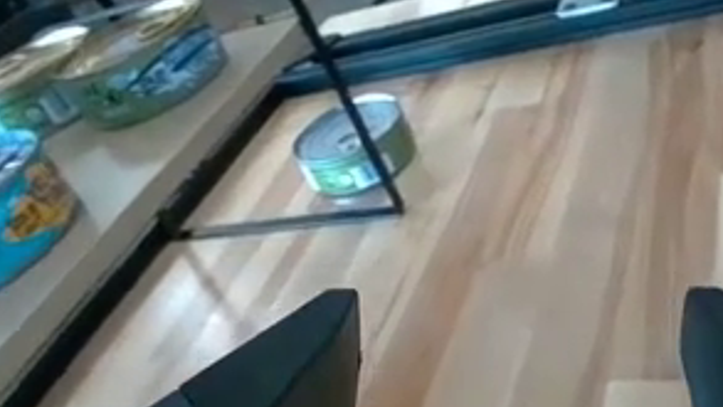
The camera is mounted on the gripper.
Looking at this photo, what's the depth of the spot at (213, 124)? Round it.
39 centimetres

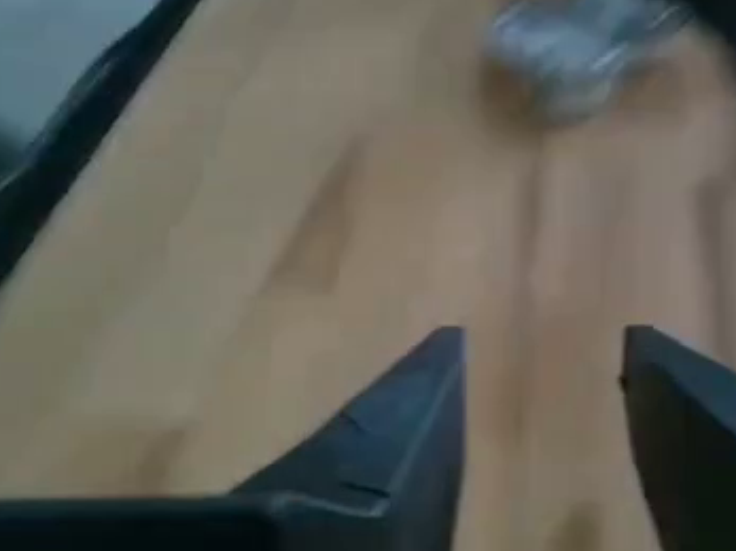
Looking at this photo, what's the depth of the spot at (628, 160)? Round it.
38 centimetres

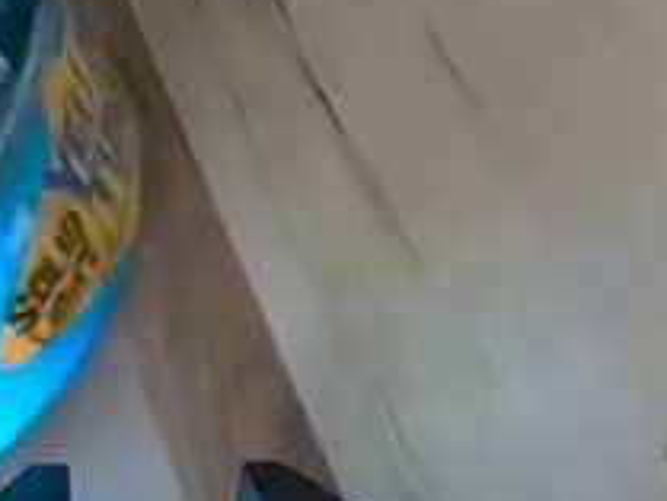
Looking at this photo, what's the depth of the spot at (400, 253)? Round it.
12 centimetres

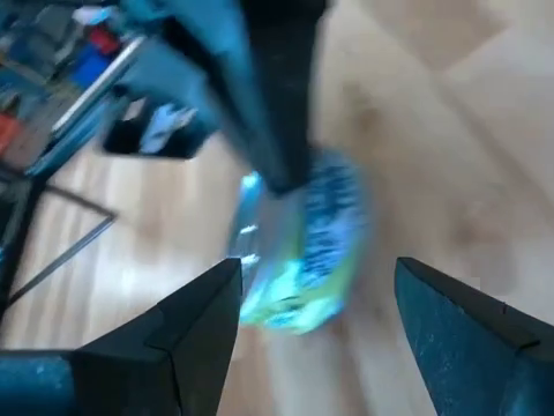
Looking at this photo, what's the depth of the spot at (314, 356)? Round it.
17 centimetres

